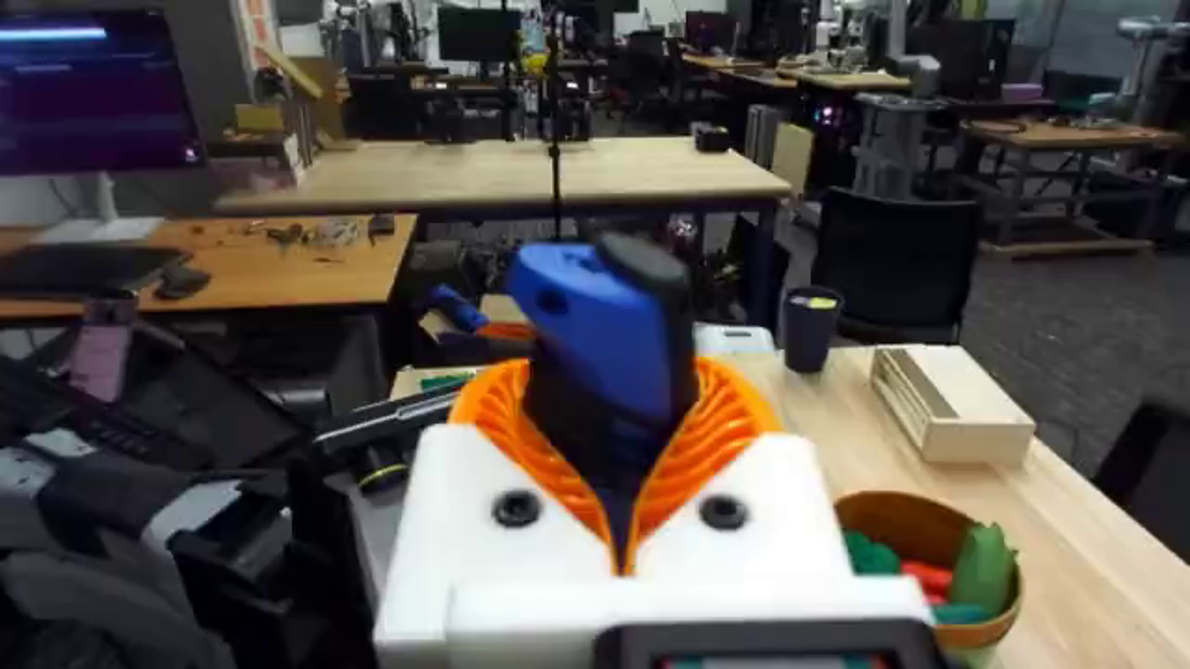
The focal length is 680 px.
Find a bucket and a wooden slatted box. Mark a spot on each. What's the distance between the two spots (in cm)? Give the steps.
Bucket: pixel (893, 521), depth ≈ 56.6 cm
Wooden slatted box: pixel (952, 404), depth ≈ 76.8 cm
Gap across the image ≈ 17.0 cm
Depth gap = 76.8 − 56.6 = 20.2 cm
Total distance = √(gap across the image² + depth gap²) = √(17.0² + 20.2²) = 26.4 cm
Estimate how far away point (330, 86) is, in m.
2.92
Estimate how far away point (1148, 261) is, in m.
3.80
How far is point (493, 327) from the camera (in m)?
1.25
